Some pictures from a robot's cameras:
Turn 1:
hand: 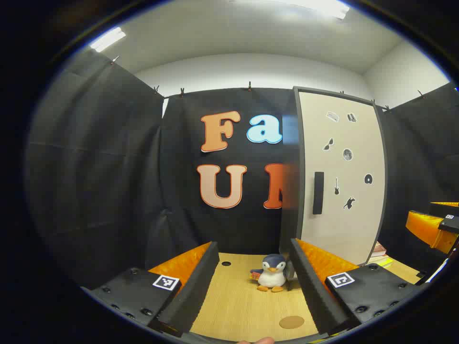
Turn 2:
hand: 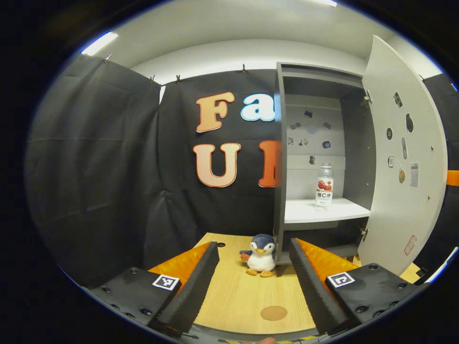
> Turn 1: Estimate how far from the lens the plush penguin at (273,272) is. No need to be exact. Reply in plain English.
The plush penguin at (273,272) is at a depth of 497 mm.
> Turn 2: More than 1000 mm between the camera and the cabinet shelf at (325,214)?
no
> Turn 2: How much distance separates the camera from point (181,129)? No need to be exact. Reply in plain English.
From the look of it, point (181,129) is 1100 mm from the camera.
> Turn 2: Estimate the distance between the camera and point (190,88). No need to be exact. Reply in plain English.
Point (190,88) appears at a camera distance of 1061 mm.
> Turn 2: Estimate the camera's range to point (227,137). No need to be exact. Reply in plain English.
Looking through the camera, point (227,137) is about 1003 mm away.
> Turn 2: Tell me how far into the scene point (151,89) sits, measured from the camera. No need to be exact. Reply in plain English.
Looking through the camera, point (151,89) is about 973 mm away.
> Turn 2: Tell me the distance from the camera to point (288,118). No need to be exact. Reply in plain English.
The distance from the camera to point (288,118) is 726 mm.
